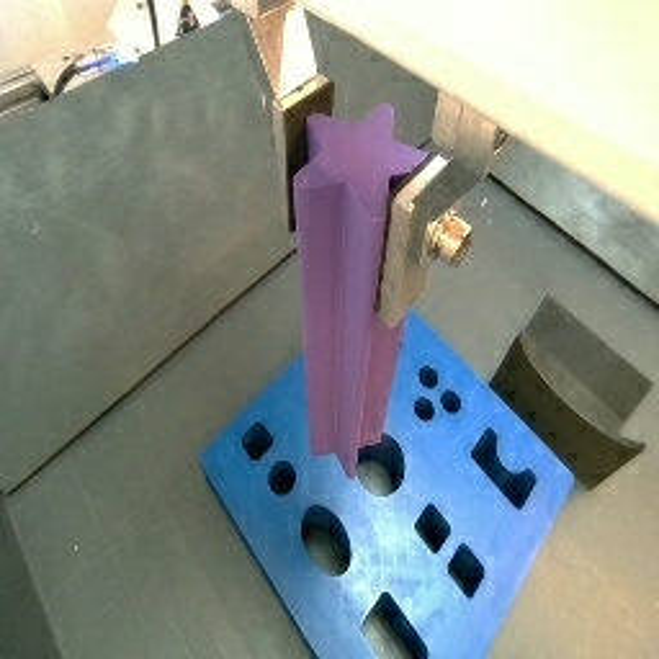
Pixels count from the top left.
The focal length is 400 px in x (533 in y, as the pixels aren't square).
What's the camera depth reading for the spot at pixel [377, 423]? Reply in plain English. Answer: Its depth is about 219 millimetres.
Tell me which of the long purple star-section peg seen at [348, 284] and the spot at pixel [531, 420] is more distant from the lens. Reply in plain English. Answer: The spot at pixel [531, 420] is deeper.
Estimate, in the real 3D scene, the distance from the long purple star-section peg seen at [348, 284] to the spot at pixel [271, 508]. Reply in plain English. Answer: 211 millimetres
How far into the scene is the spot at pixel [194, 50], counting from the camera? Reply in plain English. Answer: The depth is 424 millimetres.
